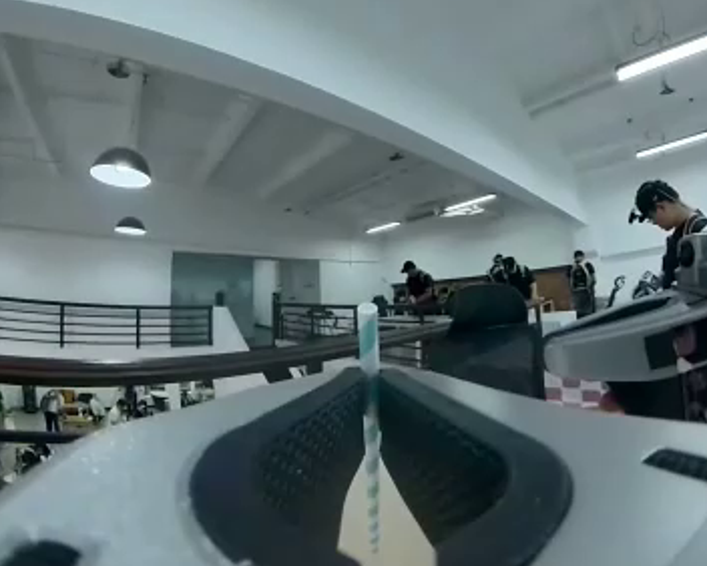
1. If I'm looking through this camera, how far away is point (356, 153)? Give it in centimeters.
About 488.1 centimeters.
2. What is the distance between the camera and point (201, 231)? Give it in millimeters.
Approximately 6164 millimeters.
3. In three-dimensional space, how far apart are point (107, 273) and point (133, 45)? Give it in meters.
I get 5.924 meters.
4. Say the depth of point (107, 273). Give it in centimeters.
I'd say 515.3 centimeters.
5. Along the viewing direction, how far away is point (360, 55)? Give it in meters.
I'd estimate 1.474 meters.
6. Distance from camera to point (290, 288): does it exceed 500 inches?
No
